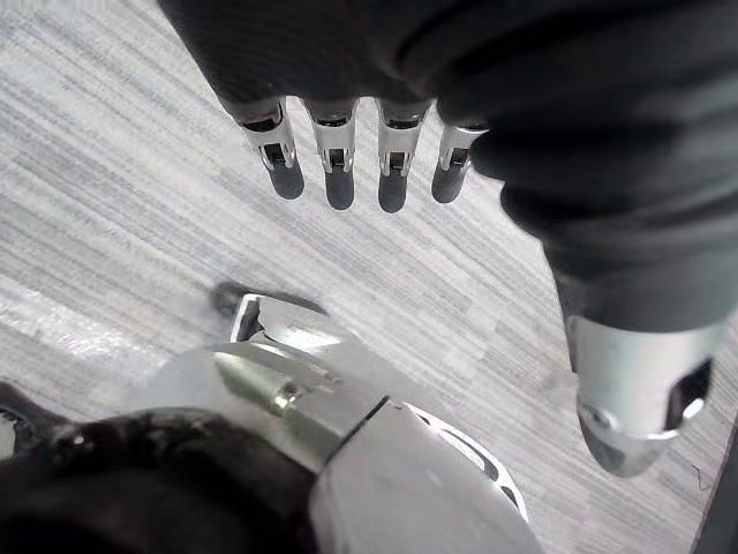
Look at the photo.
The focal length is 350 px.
the point at 288,167 depth (from camera) (centimeters): 15.5
the point at 243,420 depth (from camera) (centimeters): 14.5
the point at 454,376 depth (centimeters): 72.5
depth at the point at 566,391 (centimeters): 83.9
depth reading for the point at 543,285 (centimeters): 80.9
the point at 550,401/the point at 604,238 farther from lens: point at 550,401
